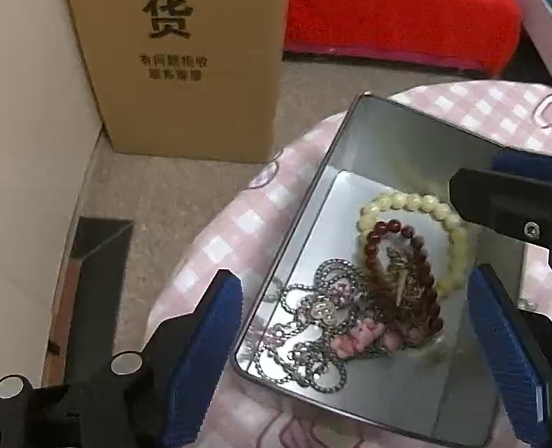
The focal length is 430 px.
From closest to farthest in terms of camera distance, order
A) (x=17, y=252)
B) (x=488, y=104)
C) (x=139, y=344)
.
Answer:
(x=488, y=104) → (x=17, y=252) → (x=139, y=344)

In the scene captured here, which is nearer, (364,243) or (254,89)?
(364,243)

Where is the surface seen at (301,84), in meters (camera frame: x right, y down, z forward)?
(0.073, -0.425, 1.268)

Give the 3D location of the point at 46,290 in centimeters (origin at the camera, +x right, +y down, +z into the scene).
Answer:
(-49.8, 15.3, 82.8)

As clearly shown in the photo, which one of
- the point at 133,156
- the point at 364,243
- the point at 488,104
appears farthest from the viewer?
the point at 133,156

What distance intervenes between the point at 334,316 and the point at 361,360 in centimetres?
2.6

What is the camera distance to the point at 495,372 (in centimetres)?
8.7

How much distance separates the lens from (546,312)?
0.694 ft

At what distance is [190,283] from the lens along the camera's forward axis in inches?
8.68

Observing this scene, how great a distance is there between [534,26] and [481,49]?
0.19m

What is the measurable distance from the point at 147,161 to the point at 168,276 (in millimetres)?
335

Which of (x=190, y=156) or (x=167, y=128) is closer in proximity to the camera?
(x=167, y=128)

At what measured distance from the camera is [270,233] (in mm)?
236

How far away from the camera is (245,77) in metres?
0.90

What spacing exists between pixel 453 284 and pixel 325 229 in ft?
0.25

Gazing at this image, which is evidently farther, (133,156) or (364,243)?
(133,156)

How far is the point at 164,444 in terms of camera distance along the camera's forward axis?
6.8 centimetres

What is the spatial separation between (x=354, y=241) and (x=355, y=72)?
1.20 meters

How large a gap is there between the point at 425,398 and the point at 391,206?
11.1cm

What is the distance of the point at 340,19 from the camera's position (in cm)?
112.2

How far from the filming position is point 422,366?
0.652 ft

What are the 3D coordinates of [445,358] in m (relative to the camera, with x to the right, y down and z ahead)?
(0.083, 0.071, 0.200)

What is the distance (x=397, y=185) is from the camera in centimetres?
24.7
